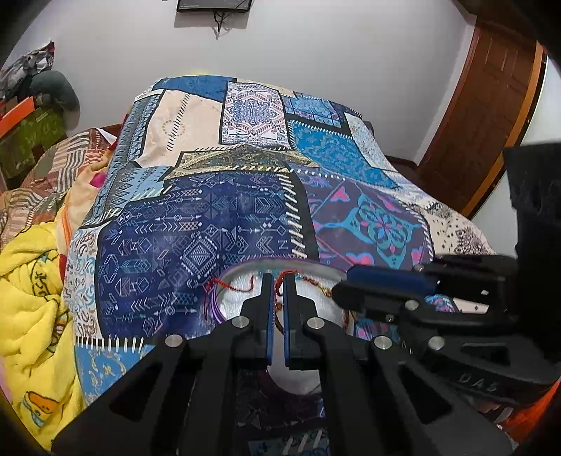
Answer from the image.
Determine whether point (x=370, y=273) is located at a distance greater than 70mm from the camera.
Yes
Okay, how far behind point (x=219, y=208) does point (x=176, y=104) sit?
About 221mm
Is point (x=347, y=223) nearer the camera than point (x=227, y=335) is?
No
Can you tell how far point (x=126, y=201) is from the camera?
About 198mm
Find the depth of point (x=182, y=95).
About 431mm
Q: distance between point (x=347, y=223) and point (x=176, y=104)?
About 472mm
